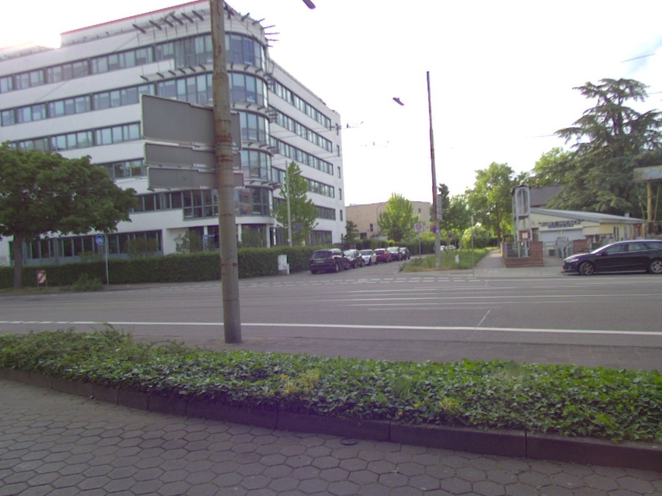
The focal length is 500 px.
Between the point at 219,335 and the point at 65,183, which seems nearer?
the point at 219,335

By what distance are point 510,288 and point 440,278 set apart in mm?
8083

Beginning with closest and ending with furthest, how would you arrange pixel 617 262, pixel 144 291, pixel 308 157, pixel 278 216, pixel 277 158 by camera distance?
pixel 617 262, pixel 144 291, pixel 278 216, pixel 277 158, pixel 308 157

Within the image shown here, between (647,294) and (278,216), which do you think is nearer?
(647,294)

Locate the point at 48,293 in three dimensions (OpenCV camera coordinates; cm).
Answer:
(-1765, 279, 3117)

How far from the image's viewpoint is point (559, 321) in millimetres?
10411

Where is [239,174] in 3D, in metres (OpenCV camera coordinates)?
(-1.81, -1.41, 9.84)

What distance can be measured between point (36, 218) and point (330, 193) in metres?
42.2

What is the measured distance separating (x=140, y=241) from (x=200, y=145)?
112 feet

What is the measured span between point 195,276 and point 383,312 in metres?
21.6

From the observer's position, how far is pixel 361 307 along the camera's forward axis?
48.2ft

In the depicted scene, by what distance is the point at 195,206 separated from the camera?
47076 mm

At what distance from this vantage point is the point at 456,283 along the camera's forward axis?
21.8 m

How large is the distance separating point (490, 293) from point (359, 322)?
6481 mm

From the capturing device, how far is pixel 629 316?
34.9ft

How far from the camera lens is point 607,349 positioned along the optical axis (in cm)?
731

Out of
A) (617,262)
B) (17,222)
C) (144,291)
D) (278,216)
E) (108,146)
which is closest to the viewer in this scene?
(617,262)

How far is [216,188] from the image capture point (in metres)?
9.46

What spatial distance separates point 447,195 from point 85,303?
2721 cm

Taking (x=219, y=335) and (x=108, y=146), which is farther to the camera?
(x=108, y=146)

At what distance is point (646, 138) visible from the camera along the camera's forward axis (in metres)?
75.2

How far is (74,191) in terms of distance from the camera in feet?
101

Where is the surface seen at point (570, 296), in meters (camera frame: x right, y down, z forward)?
(6.87, 1.37, 14.30)
